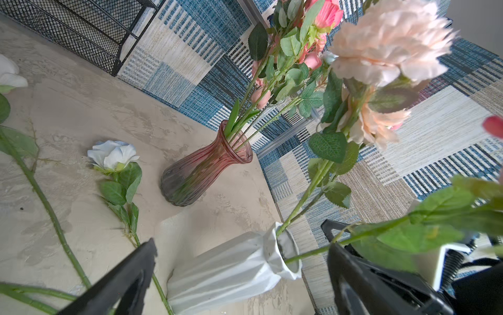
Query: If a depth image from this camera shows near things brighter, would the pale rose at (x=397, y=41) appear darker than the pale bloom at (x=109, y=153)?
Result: No
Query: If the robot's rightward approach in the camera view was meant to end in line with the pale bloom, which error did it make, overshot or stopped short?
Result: Overshot
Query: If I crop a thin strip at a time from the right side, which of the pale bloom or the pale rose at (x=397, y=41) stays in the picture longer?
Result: The pale bloom
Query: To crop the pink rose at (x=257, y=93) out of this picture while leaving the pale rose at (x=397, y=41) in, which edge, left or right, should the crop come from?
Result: Left
